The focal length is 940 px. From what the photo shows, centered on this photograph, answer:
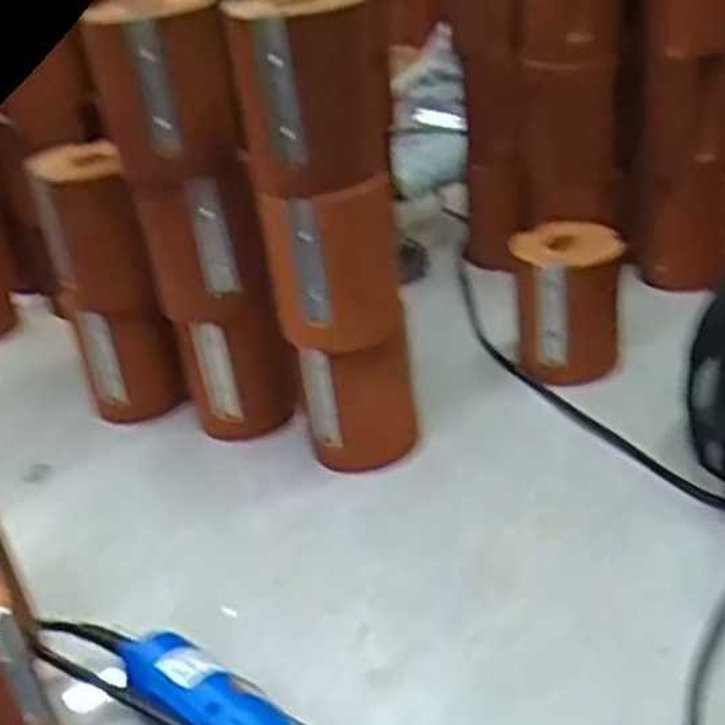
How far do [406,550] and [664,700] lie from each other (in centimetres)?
17.1

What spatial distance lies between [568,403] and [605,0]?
0.298 metres

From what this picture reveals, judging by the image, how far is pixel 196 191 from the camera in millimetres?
596

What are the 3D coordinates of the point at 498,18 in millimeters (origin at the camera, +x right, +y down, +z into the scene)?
(110, -277, 764)

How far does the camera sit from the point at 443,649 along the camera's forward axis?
48.7 centimetres

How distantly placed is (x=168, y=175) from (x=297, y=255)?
103 mm

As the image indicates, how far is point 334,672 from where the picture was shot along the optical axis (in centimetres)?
49.0

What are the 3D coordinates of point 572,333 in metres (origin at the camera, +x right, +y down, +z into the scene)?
(0.150, -0.021, 0.672)

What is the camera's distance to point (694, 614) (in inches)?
19.16

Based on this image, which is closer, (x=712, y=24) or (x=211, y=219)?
(x=211, y=219)

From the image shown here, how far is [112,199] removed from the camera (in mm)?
623

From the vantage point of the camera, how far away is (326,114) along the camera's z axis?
520 mm

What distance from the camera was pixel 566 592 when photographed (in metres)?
0.514

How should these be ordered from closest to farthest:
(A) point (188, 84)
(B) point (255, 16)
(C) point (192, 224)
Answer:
(B) point (255, 16), (A) point (188, 84), (C) point (192, 224)

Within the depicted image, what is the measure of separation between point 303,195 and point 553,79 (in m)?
0.301

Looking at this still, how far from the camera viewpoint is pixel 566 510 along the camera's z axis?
0.561 m

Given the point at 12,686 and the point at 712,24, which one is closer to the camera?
the point at 12,686

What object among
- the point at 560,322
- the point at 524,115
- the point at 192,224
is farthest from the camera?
the point at 524,115

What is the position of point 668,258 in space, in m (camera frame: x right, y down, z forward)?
(0.265, -0.090, 0.817)

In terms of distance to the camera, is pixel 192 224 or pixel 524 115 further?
pixel 524 115

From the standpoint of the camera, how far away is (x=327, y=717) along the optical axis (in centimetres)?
46.7

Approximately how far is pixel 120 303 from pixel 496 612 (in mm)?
341

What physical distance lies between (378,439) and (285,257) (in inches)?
5.41
